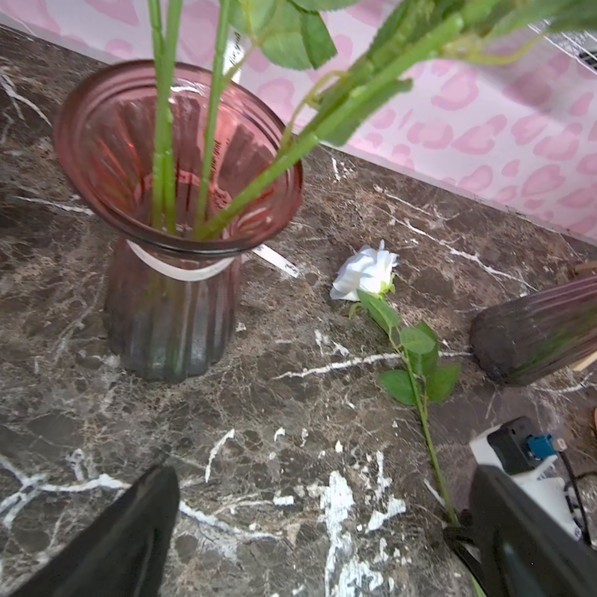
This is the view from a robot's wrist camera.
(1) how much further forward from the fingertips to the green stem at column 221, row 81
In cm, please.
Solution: Around 12.4 centimeters forward.
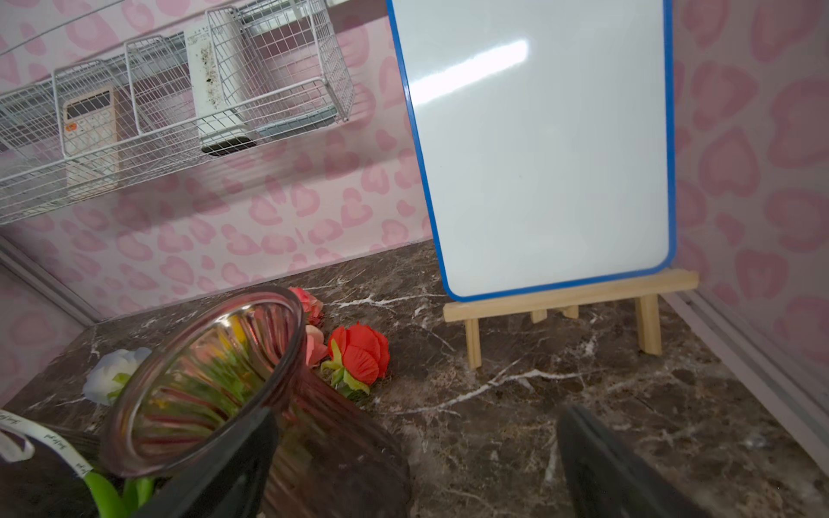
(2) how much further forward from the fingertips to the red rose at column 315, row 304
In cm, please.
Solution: Around 32.0 centimeters forward.
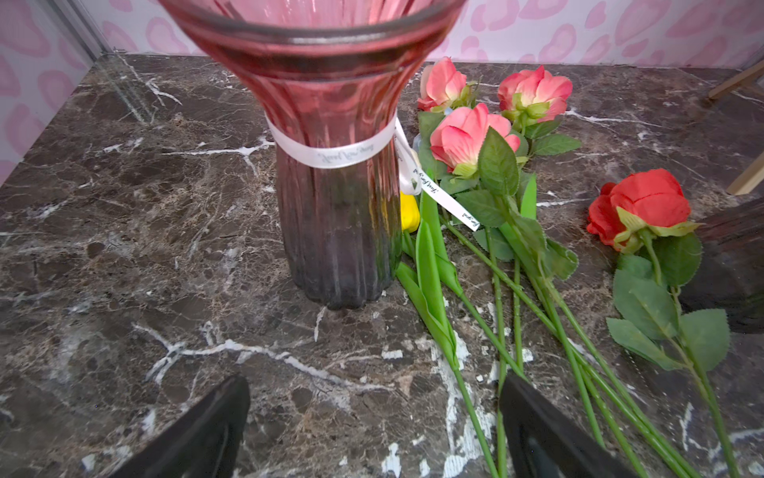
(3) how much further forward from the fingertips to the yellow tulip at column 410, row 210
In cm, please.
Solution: Around 18.7 centimeters forward.
